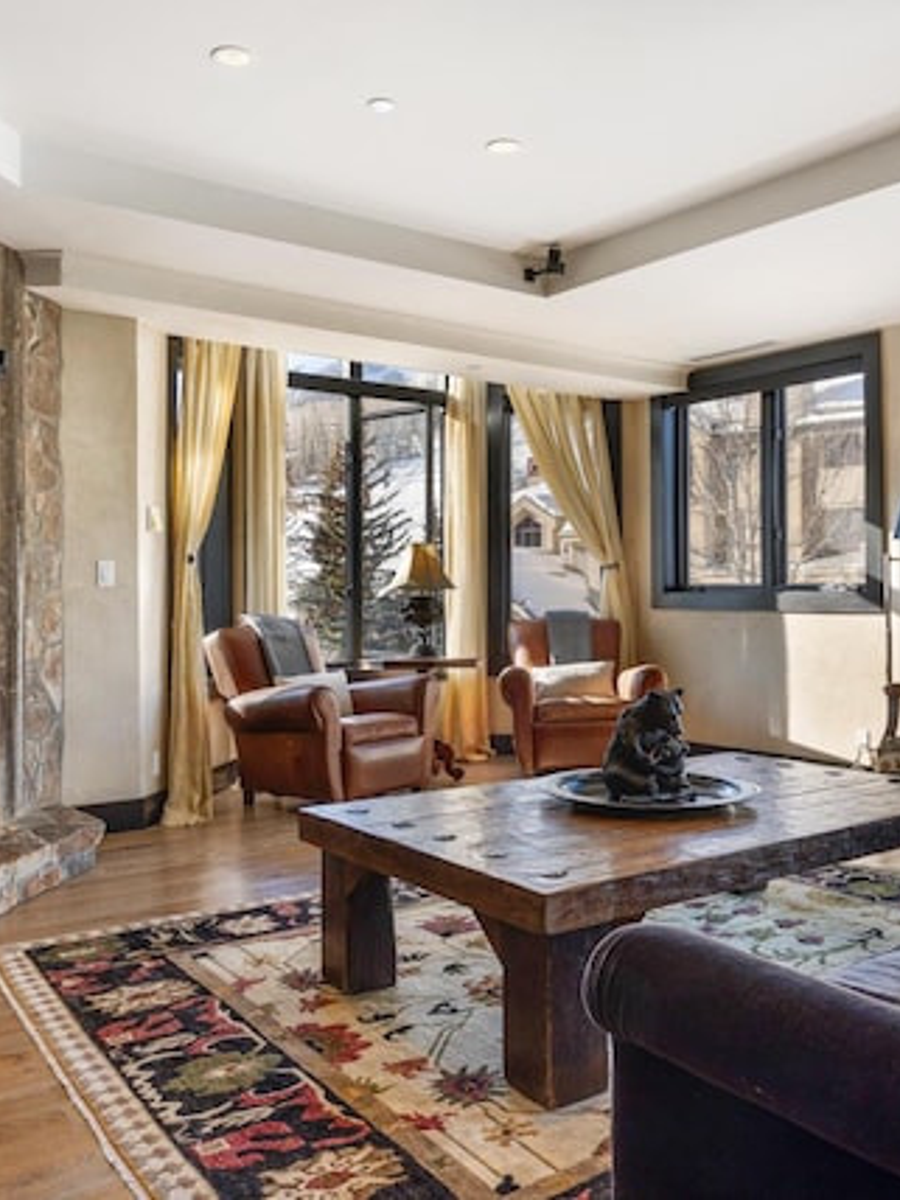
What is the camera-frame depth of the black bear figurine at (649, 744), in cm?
284.8
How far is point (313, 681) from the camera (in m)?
5.26
